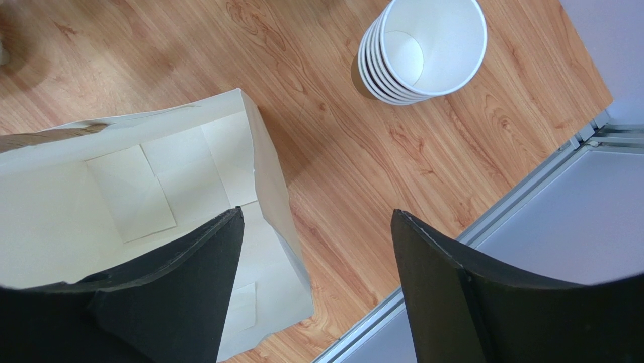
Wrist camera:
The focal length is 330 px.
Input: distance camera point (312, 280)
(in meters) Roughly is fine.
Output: 0.44m
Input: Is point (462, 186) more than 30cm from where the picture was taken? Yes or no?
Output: yes
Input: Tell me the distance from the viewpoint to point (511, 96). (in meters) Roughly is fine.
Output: 0.44m
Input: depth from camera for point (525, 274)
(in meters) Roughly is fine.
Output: 0.08m
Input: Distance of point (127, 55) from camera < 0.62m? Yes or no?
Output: yes
